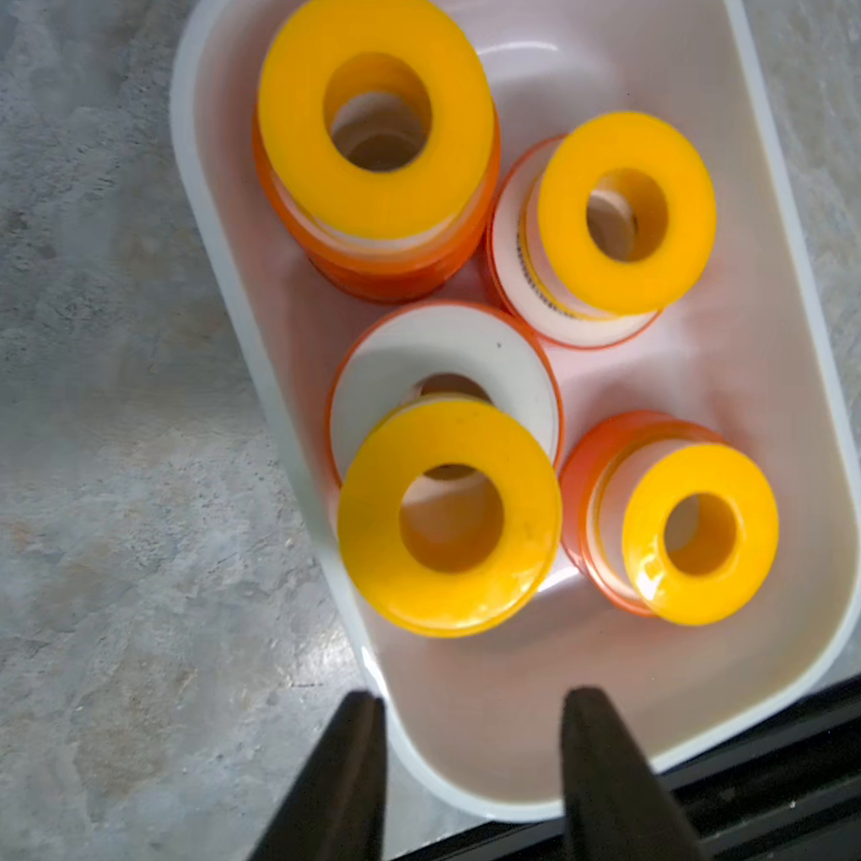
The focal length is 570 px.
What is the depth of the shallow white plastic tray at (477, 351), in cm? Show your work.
Actual size ≈ 17.2 cm
Edges: (269, 423), (802, 240)
Size in pixels = √((802 - 269)² + (423 - 240)²) = 564 px
Depth = focal length · actual size / size in pixels = 570 · 17.2 / 564 = 17.4 cm
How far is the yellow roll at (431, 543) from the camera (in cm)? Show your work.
Actual size ≈ 5.7 cm
Edges: (385, 616), (512, 419)
Size in pixels = √((512 - 385)² + (616 - 419)²) = 234 px
Depth = focal length · actual size / size in pixels = 570 · 5.7 / 234 = 13.9 cm
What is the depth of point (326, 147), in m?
0.144
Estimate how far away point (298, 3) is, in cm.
15.8
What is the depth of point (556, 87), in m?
0.222
